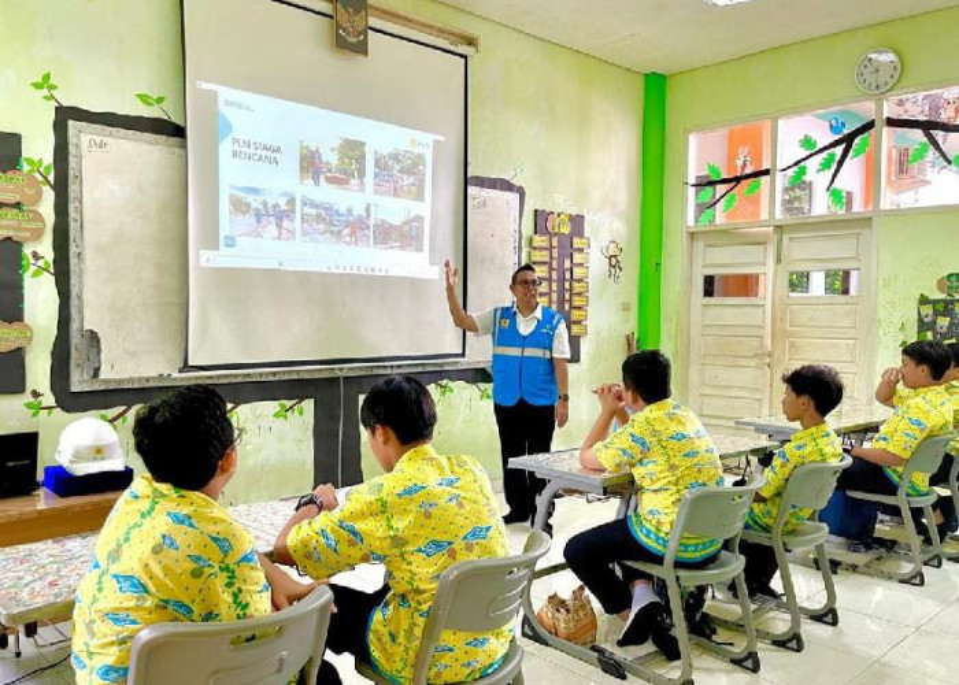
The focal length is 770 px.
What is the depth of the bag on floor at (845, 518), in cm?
412.5
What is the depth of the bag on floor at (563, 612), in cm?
291.6
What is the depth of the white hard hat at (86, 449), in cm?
304.3
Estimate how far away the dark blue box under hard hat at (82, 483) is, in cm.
306.8
